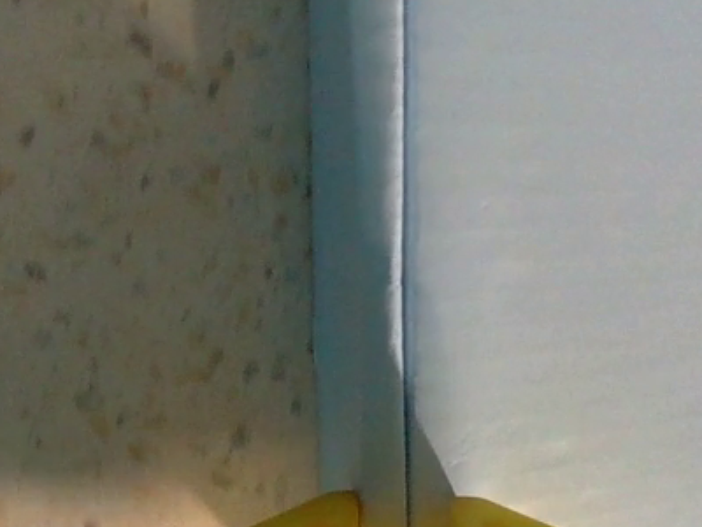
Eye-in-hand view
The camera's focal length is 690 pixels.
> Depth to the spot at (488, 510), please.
82 mm
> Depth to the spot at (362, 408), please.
97 mm
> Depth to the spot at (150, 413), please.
107 mm
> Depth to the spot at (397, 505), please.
98 mm
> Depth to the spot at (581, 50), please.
113 mm
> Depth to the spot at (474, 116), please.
109 mm
